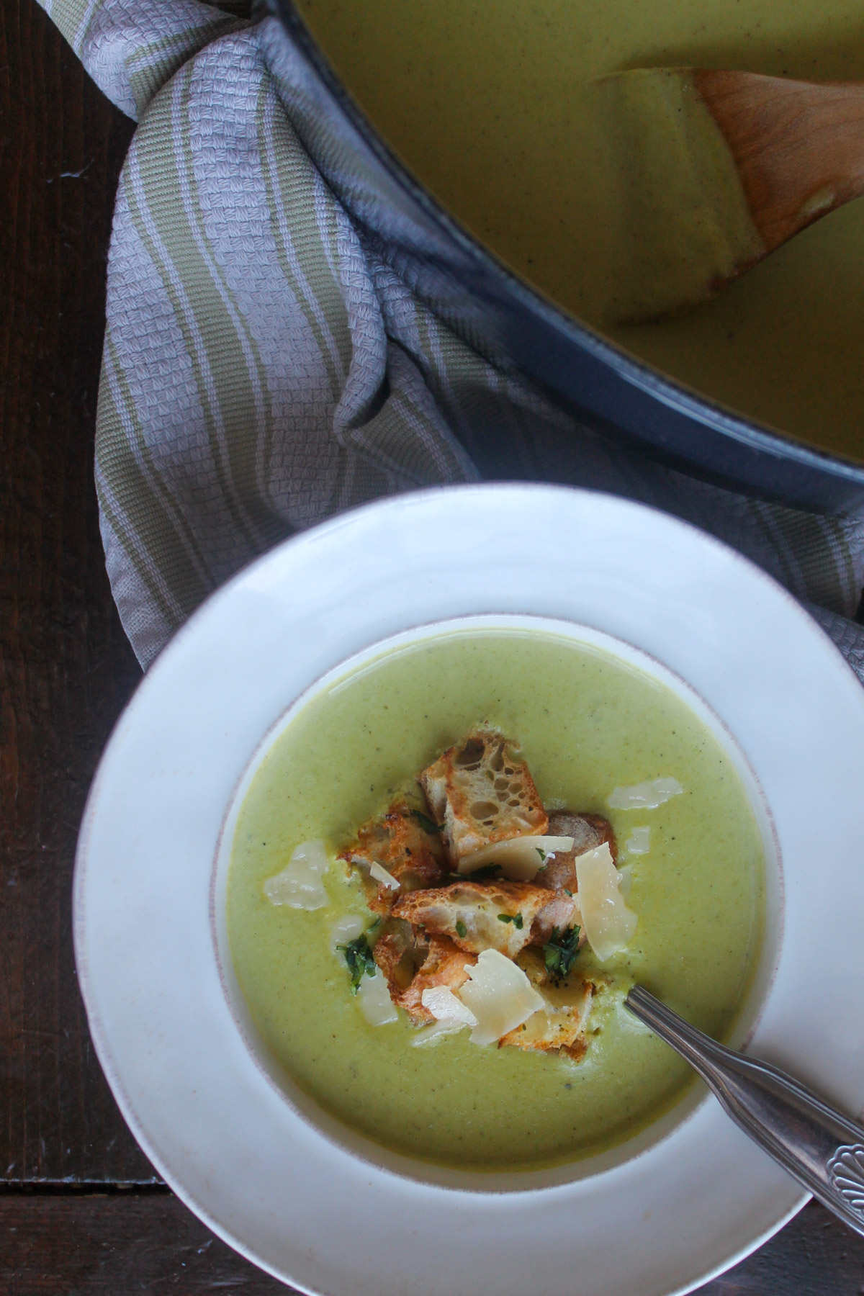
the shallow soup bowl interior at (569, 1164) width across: 171 mm
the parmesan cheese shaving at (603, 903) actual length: 32 mm
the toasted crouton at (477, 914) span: 41 mm
